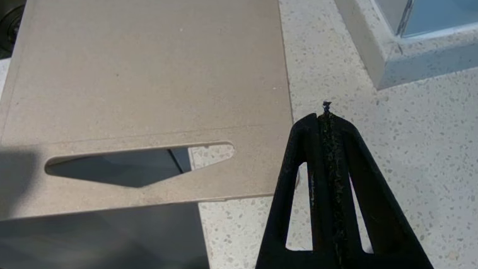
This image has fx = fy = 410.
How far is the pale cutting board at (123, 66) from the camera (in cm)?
36.8
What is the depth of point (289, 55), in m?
0.370
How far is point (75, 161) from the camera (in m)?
0.329
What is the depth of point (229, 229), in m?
0.300
